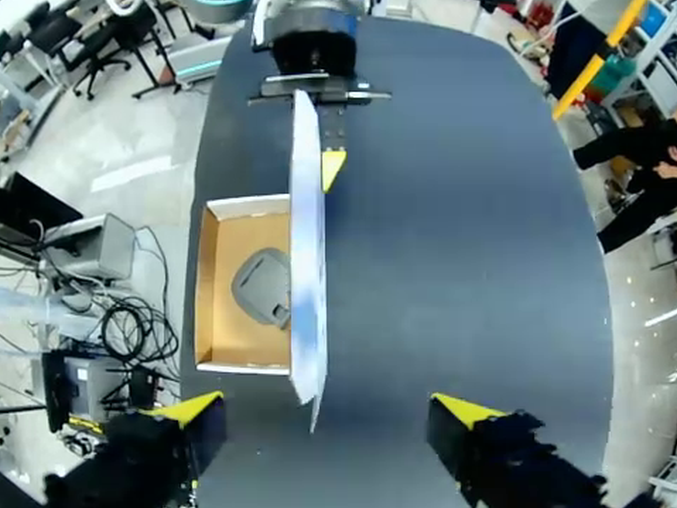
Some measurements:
<question>the point at 187,327 further than 0.75 m from cam
Yes or no?</question>
<answer>no</answer>
<question>What is the Euclidean distance between the point at 74,293 and the point at 187,327? In metres, please. No need to be exact.</question>
<answer>1.01 m</answer>
<question>So how far away from us is the point at 486,232 in this picture? In metres, please. No need to be exact.</question>
<answer>0.39 m</answer>
<question>Is the point at 74,293 further away from the camera than the point at 424,244? Yes or no?</question>
<answer>yes</answer>
